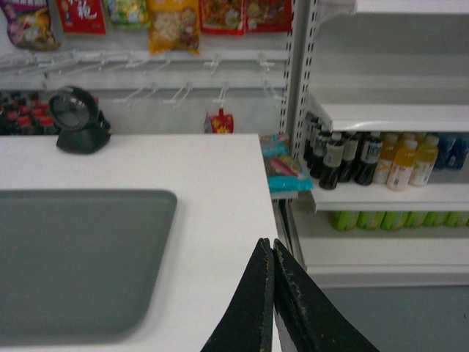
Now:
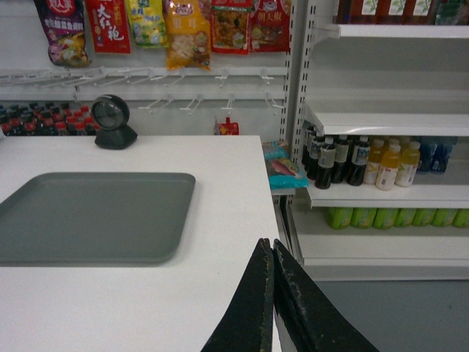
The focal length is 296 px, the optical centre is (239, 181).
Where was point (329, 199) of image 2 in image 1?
[335, 202]
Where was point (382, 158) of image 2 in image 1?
[396, 154]
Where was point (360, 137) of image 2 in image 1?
[372, 132]
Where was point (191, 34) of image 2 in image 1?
[176, 10]
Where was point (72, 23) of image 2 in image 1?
out of view
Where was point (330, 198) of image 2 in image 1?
[336, 201]
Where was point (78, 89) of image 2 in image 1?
[48, 76]
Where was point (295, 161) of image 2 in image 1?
[296, 157]
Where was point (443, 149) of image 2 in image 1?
[462, 143]
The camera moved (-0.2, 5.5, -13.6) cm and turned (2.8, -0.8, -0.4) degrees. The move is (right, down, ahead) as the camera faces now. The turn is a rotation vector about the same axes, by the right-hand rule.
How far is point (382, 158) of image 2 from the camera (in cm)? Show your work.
In image 1: (396, 154)
Lens distortion: small
With the camera's turn undone = (396, 154) rotated by (-2.8, 0.8, 0.4) degrees = (401, 169)
Parallax in x = 401 - 382 = 19 px
Pixels from centre = 401 - 239 = 162 px
Depth = (focal length * move right - pixels from centre * move ahead) / parallax = (296 * (-0.2) - 162 * (-13.6)) / 19 = (-59.2 - (-2203.2)) / 19 = 2144 / 19 = 112.8 cm
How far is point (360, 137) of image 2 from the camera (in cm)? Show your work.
In image 1: (372, 132)
Lens distortion: small
With the camera's turn undone = (372, 132) rotated by (-2.8, 0.8, 0.4) degrees = (376, 147)
Parallax in x = 376 - 360 = 16 px
Pixels from centre = 376 - 239 = 137 px
Depth = (focal length * move right - pixels from centre * move ahead) / parallax = (296 * (-0.2) - 137 * (-13.6)) / 16 = (-59.2 - (-1863.2)) / 16 = 1804 / 16 = 112.8 cm
